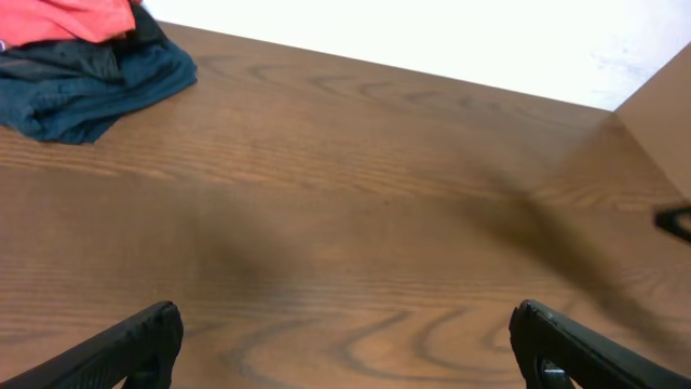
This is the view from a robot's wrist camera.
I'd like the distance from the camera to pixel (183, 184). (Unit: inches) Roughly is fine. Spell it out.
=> seventeen inches
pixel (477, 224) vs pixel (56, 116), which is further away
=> pixel (477, 224)
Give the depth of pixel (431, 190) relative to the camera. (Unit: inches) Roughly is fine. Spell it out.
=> twenty-two inches
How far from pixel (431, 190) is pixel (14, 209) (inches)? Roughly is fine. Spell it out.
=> twenty-one inches
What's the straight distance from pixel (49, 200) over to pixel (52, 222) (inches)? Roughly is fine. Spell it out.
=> one inch
